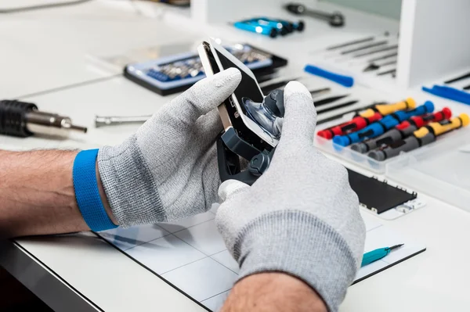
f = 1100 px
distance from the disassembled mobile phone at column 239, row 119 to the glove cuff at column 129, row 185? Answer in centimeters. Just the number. 11.1
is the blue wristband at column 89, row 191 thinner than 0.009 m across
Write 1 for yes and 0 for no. 0
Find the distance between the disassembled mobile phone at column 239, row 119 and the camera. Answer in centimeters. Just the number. 92.4
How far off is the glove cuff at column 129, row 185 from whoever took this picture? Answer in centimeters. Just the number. 94.0
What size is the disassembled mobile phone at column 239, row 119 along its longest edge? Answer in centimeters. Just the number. 12.5
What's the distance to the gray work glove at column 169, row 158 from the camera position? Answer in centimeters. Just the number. 94.0
